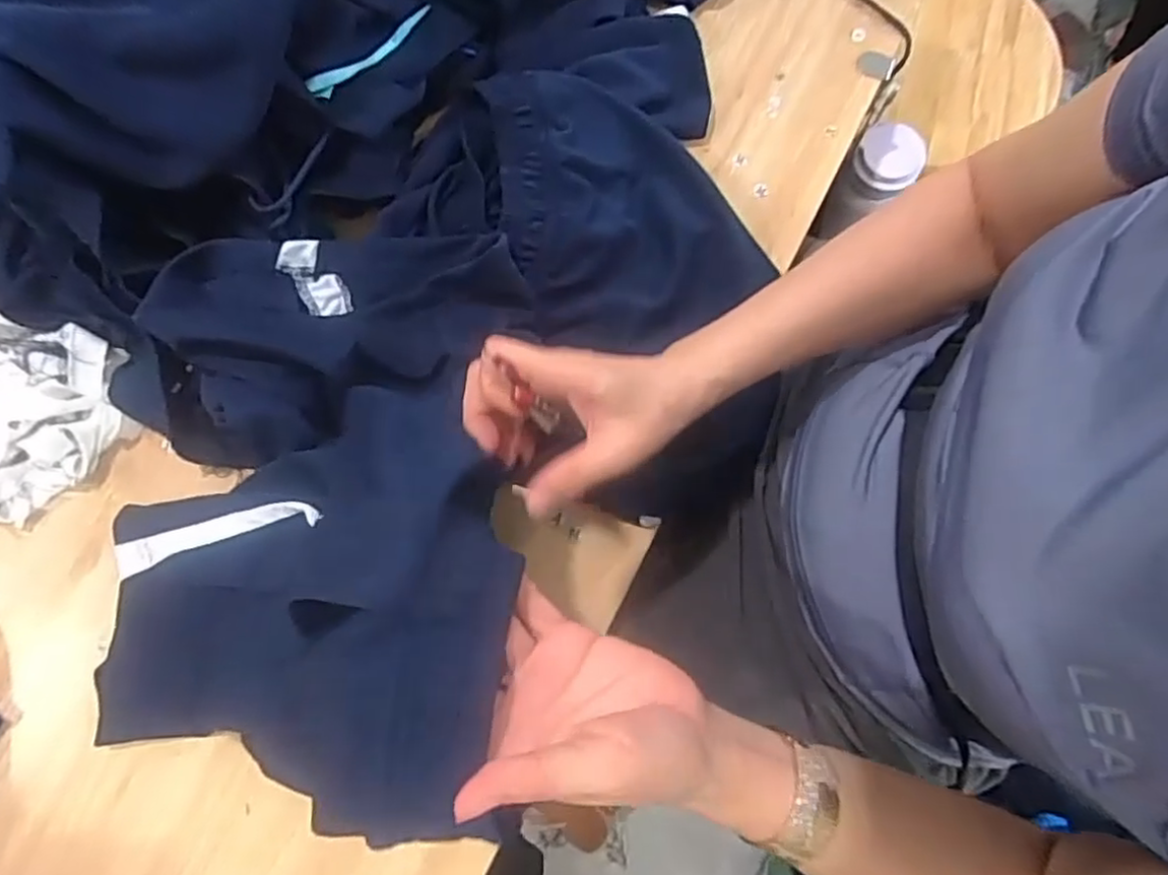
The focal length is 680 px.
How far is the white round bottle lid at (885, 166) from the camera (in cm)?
65.8
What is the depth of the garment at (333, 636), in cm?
38.9
